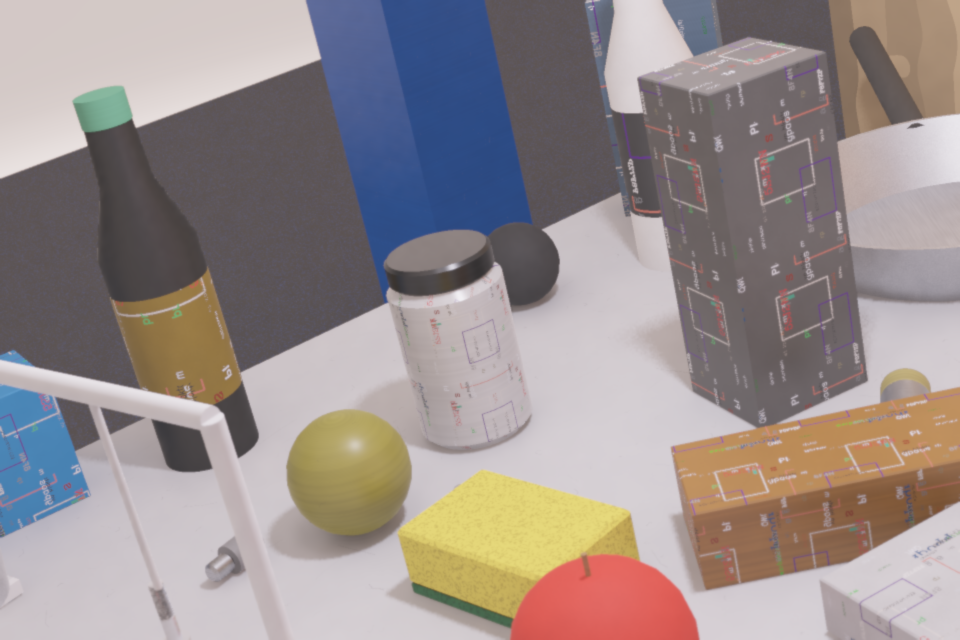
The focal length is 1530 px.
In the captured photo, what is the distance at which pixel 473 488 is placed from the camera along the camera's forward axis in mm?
762

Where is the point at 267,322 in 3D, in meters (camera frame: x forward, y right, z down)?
(3.492, -0.484, 0.006)

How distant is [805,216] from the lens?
0.800 metres

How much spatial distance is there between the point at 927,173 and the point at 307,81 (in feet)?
15.290

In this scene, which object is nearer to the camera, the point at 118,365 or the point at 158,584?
the point at 158,584

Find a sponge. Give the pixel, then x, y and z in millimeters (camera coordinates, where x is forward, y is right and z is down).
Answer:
(505, 542), at (709, 12, 103)

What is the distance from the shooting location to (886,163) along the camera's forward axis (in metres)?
1.086

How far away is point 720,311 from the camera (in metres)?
0.820

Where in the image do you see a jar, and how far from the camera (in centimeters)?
(458, 339), 84.5 centimeters

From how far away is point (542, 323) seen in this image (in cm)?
102.0

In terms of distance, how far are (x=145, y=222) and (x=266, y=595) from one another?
41.5 centimetres

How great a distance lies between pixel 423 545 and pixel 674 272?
226 mm

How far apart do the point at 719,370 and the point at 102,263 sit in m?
0.358

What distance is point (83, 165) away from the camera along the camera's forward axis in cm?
516.7

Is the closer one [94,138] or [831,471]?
[831,471]

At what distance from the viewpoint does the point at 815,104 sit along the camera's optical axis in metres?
0.783

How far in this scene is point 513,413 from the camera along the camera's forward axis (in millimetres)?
874

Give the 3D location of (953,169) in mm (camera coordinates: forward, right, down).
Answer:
(1080, 334, -106)

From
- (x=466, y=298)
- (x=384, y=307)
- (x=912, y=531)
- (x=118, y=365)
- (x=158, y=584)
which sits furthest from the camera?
(x=118, y=365)
